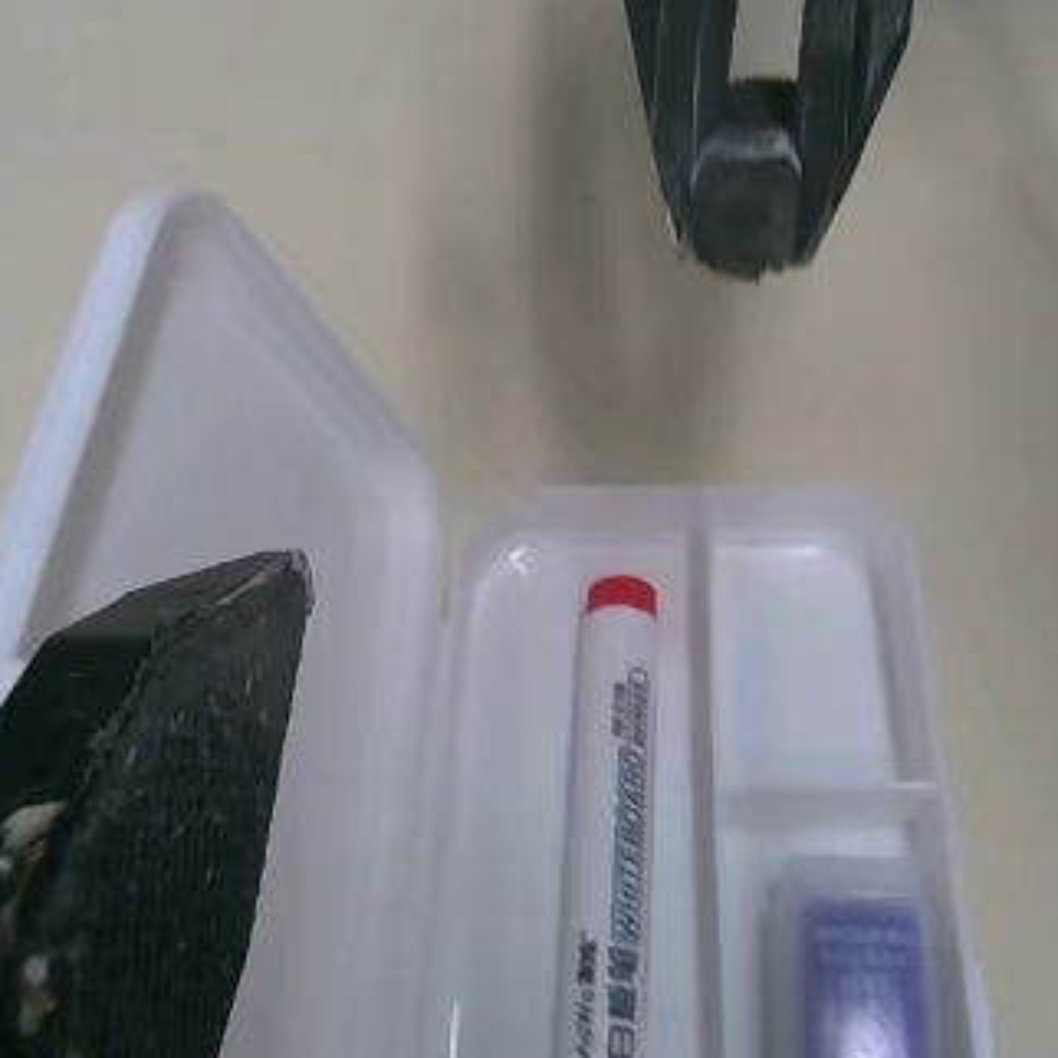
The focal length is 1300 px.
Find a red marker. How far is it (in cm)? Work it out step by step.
Position in the image: (602, 918)
Endpoints: (562, 915), (647, 918)
Size in the image = sqrt((647 - 562)^2 + (918 - 915)^2) = 85 px
Actual size ≈ 1.3 cm
Distance from the camera = focal length * actual size / size in the image = 1300 * 1.3 / 85 = 19.9 cm
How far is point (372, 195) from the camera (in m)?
0.287
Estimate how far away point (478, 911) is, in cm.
20.4
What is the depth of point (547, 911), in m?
0.204
